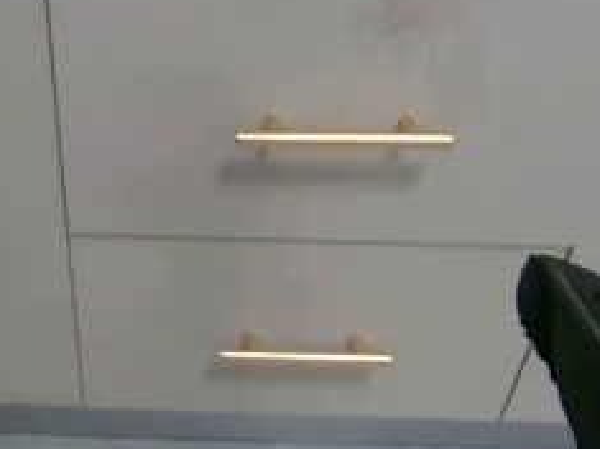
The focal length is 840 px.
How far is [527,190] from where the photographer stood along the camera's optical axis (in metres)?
0.700

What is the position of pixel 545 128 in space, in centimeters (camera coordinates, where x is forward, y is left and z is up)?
(66.4, -17.4, 6.8)

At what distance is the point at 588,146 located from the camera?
679mm

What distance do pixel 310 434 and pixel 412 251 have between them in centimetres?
28.8

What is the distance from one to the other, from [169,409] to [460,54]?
458 mm

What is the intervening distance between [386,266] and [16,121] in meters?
0.329

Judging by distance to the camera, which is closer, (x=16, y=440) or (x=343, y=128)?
(x=343, y=128)

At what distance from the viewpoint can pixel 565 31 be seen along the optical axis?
24.21 inches

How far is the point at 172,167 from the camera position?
2.122 feet

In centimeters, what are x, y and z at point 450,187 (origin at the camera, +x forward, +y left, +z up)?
(68.9, -11.3, 2.7)

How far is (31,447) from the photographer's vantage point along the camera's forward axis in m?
0.845

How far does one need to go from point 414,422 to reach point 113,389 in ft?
1.099

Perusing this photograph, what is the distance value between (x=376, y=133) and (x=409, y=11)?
92 millimetres

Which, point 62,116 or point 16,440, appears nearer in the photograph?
point 62,116

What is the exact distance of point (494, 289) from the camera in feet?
2.509

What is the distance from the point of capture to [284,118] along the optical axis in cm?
63.2

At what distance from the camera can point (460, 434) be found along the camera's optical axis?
94.0cm

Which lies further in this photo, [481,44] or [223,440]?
[223,440]

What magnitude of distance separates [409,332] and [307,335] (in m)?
0.092

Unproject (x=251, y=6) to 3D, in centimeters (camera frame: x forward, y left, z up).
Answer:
(57.4, 3.5, 14.4)

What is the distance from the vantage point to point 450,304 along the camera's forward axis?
2.532 feet
